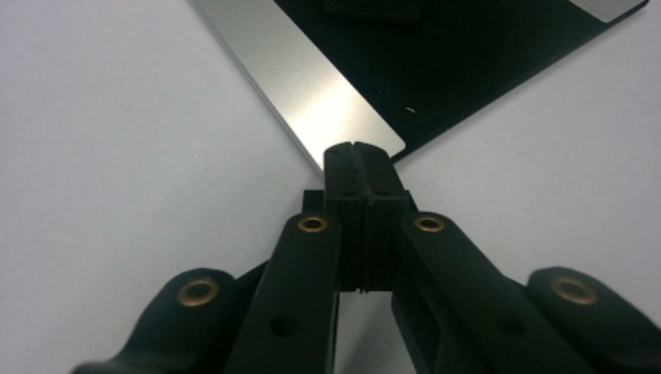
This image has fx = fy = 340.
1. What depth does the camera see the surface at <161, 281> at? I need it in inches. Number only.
4.0
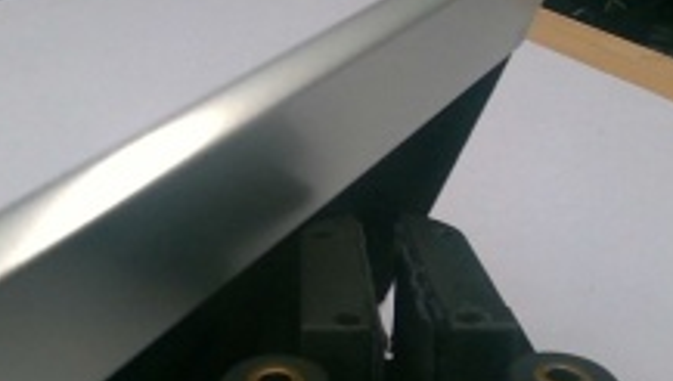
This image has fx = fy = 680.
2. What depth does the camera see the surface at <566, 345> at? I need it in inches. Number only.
9.5
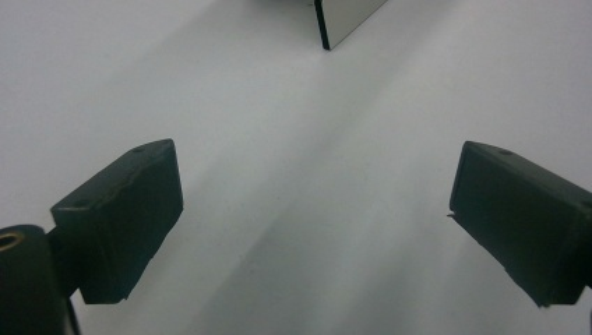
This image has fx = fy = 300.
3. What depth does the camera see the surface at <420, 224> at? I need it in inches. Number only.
4.8
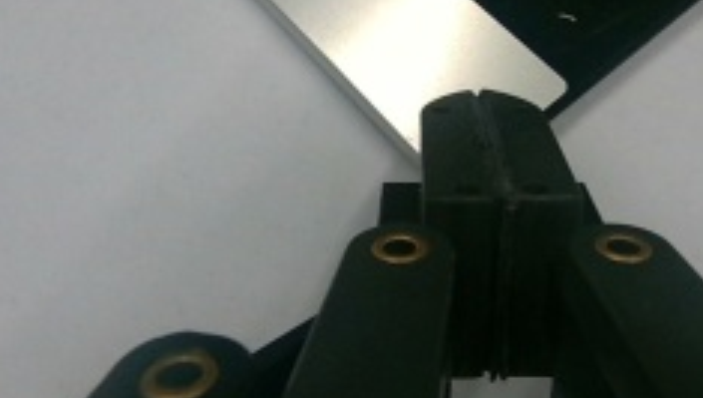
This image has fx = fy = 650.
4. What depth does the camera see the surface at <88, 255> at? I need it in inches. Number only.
4.6
